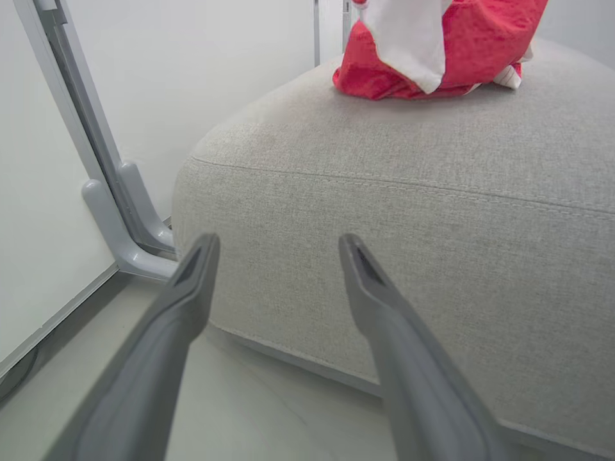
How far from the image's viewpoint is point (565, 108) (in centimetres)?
26.9

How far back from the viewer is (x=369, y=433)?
0.41 metres

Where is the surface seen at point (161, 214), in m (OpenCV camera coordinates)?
(-0.324, -0.037, 0.674)

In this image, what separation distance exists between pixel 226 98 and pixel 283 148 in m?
0.62

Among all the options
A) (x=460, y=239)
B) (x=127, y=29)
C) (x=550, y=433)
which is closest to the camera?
(x=460, y=239)

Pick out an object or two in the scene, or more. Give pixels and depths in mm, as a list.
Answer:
- clothing [481, 45]: 268 mm

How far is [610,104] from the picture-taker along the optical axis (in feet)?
0.90

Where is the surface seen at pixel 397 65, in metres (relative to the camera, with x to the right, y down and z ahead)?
(0.083, -0.151, 0.284)

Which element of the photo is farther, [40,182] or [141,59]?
[141,59]

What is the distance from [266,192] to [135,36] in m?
0.49

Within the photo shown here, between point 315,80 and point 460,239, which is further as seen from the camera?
point 315,80

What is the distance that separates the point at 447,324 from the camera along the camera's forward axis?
255 mm

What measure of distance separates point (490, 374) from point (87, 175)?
0.60m

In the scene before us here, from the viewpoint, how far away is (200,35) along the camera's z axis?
67.6cm

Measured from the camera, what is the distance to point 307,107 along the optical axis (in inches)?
13.40

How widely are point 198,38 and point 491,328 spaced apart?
2.530ft

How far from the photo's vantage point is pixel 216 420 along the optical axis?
0.42 metres

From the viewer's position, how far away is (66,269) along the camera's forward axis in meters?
0.48
